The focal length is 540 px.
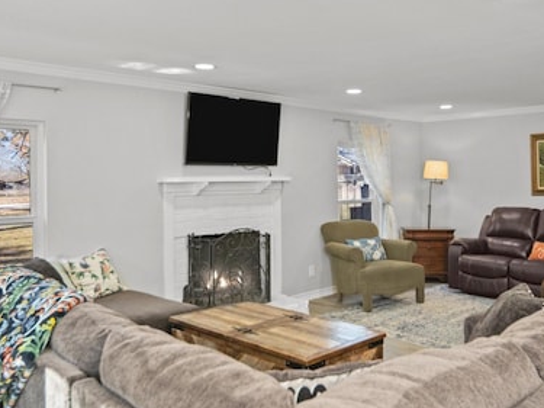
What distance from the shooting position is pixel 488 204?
7083mm

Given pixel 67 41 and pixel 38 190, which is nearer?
pixel 67 41

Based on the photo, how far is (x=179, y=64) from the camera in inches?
162

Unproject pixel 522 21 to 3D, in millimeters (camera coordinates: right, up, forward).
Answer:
(1392, 1012, 2858)

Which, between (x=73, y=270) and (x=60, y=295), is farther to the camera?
(x=73, y=270)

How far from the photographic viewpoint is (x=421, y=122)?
25.2ft

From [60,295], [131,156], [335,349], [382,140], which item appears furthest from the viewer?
[382,140]

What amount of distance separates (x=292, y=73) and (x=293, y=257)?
91.5 inches

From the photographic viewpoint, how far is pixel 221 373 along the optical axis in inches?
53.3

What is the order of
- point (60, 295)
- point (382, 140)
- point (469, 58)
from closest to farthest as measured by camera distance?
point (60, 295)
point (469, 58)
point (382, 140)

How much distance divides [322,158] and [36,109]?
3202 mm

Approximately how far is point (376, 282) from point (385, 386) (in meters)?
4.40

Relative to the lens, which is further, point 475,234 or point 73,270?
point 475,234

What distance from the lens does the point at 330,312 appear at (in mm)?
5542

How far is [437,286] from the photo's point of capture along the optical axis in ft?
22.0

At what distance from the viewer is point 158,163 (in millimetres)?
4915

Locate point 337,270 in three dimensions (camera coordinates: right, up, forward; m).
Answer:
(0.72, -0.72, 5.98)

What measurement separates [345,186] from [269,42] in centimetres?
354

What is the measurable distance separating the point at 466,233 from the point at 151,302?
489cm

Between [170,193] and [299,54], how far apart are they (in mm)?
1916

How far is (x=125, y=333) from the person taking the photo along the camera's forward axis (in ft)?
5.66

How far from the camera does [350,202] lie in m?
6.81

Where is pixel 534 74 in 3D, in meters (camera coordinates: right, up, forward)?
(2.24, 1.10, 4.43)
